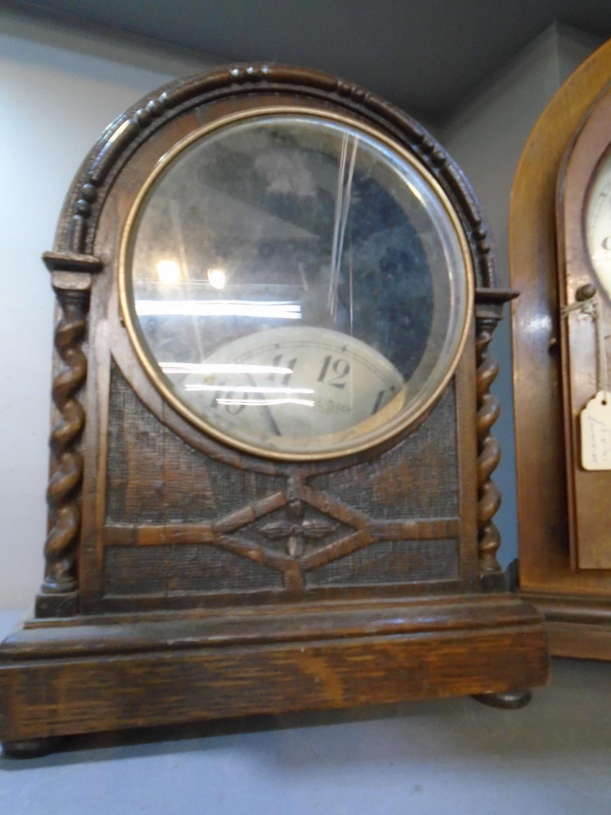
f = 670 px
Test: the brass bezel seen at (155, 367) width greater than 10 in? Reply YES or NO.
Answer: NO.
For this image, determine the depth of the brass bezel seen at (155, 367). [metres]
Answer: It's 0.317 m away.
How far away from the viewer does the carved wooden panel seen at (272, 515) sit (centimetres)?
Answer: The depth is 32.3 cm.
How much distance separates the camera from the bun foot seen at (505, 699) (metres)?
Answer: Its depth is about 0.323 m.
